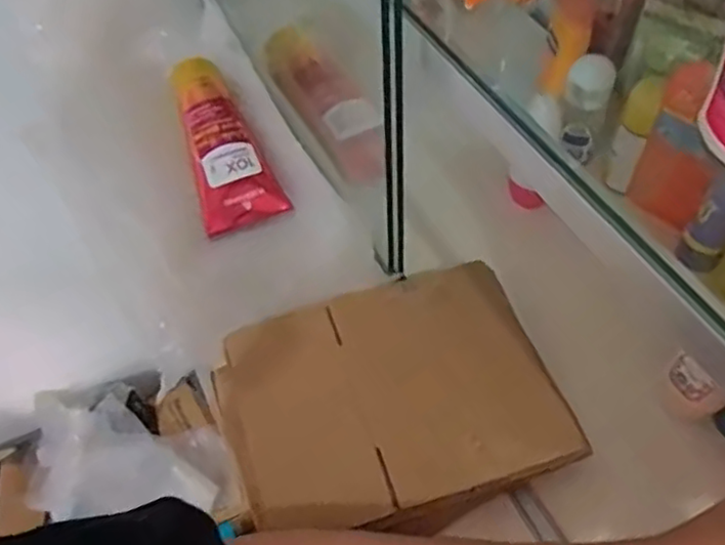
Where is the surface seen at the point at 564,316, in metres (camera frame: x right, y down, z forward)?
(0.164, 0.035, 0.547)

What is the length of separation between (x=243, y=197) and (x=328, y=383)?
0.205 meters

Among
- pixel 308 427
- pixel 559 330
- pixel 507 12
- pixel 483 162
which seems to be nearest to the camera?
pixel 308 427

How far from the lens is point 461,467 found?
0.422m

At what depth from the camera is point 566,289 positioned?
21.84 inches

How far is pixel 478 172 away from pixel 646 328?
19.4 cm

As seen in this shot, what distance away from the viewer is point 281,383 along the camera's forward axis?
46.0 centimetres

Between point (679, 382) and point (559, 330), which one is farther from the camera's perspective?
point (559, 330)

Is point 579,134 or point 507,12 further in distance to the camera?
point 507,12

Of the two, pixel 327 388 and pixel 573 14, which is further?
pixel 573 14

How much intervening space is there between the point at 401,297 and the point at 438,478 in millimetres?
137

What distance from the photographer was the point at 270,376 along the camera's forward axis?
1.527 ft

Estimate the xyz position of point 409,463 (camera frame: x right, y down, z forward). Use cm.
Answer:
(2.9, 12.0, 42.5)

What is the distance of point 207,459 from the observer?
136.6 centimetres

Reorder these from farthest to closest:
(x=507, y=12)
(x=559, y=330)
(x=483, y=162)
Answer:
(x=507, y=12) > (x=483, y=162) > (x=559, y=330)

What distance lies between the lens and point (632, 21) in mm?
577

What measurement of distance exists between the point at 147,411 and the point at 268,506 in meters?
0.982

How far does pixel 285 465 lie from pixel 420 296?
155 millimetres

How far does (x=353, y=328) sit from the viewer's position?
1.567ft

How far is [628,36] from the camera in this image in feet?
1.920

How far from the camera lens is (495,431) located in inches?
17.01

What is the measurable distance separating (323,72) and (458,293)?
28.3cm

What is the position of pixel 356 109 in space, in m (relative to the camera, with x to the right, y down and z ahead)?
(-0.005, -0.150, 0.623)
